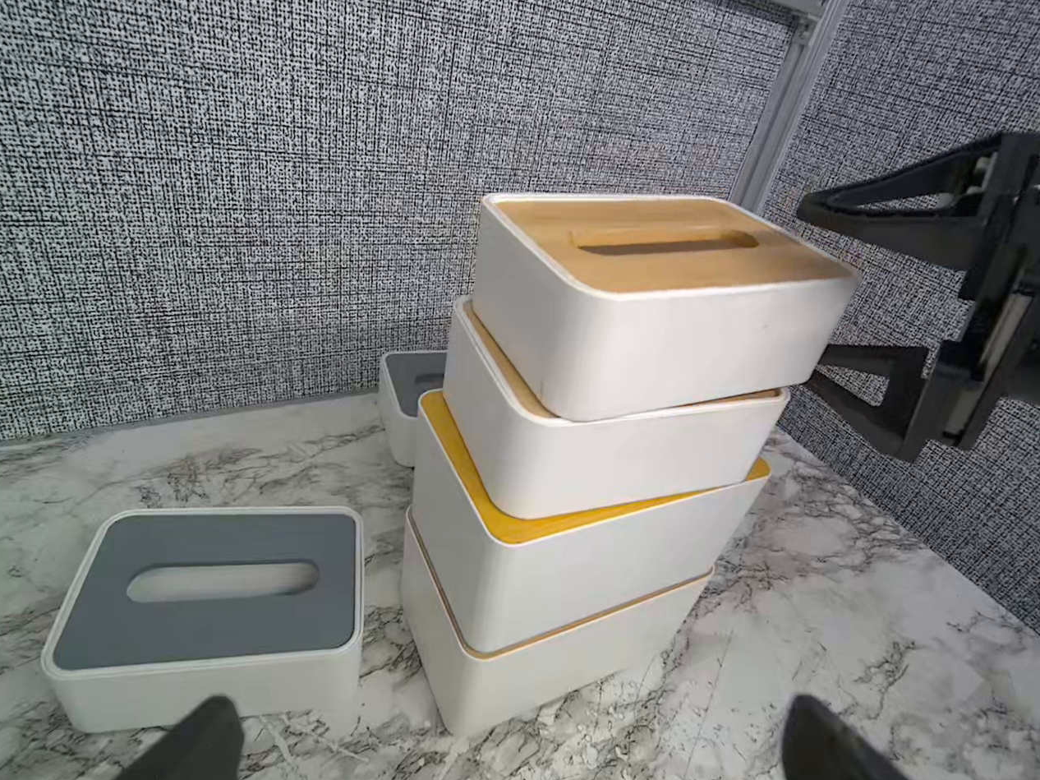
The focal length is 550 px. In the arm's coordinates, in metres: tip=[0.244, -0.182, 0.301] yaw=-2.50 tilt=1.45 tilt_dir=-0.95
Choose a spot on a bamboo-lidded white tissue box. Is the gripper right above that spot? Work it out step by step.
Bamboo-lidded white tissue box: at (649, 302)
Going straight down, the gripper lands: below the image
Offset right in the image ≈ 0.059 m
Offset up in the image ≈ 0.158 m
Image right, in the arm's axes = (cos(yaw), sin(yaw)) = (cos(-2.50), sin(-2.50)) = (-0.801, -0.598)
Image up, in the arm's axes = (-sin(yaw), cos(yaw)) = (0.598, -0.801)
Move = offset right × image right + offset up × image up = 0.059 × (-0.801, -0.598) + 0.158 × (0.598, -0.801) = (0.047, -0.162) m
Target = tip + move = (0.244, -0.182) + (0.047, -0.162) = (0.291, -0.344) m
Distance to move = √(0.047² + (-0.162)²) = 0.169 m
Lined up (within 0.02 m)? 0.169 ≥ 0.02, so no
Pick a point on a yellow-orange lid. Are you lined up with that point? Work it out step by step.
Yellow-orange lid: at (512, 528)
Going straight down, the gripper lands: below the image
Offset right in the image ≈ 0.028 m
Offset up in the image ≈ 0.146 m
Image right, in the arm's axes = (cos(yaw), sin(yaw)) = (cos(-2.50), sin(-2.50)) = (-0.801, -0.598)
Image up, in the arm's axes = (-sin(yaw), cos(yaw)) = (0.598, -0.801)
Move = offset right × image right + offset up × image up = 0.028 × (-0.801, -0.598) + 0.146 × (0.598, -0.801) = (0.065, -0.134) m
Target = tip + move = (0.244, -0.182) + (0.065, -0.134) = (0.309, -0.316) m
Distance to move = √(0.065² + (-0.134)²) = 0.149 m
Lined up (within 0.02 m)? 0.149 ≥ 0.02, so no
